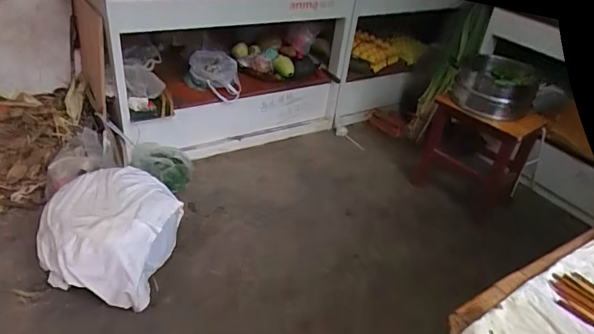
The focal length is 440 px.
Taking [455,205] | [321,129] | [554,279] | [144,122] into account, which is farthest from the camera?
[321,129]

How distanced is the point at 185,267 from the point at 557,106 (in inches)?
61.09

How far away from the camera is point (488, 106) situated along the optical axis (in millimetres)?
1641

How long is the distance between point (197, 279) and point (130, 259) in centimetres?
28.8

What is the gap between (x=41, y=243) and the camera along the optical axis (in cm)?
120.3

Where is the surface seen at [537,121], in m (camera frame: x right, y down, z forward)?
(0.956, -0.182, 1.735)

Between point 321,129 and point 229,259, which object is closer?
point 229,259

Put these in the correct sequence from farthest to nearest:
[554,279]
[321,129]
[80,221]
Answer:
[321,129] > [80,221] > [554,279]

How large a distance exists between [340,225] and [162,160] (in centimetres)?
72.8

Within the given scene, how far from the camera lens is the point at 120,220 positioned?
121.6cm

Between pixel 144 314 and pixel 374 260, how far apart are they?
0.82 metres

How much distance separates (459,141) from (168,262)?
1369mm

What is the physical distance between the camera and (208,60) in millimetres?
1900

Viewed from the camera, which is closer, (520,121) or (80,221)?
(80,221)

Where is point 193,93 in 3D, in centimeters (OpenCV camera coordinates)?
(-42.9, -30.4, 180.1)

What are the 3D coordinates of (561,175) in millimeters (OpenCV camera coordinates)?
(1076, 36, 1774)

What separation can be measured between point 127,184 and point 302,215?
2.147ft

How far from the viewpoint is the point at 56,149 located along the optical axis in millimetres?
1536

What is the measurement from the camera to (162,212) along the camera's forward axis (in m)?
1.26

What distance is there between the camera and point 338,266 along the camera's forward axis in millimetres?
1525

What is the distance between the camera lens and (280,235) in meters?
1.56

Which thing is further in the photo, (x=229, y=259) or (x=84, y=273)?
(x=229, y=259)

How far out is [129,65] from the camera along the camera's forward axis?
1.51 meters
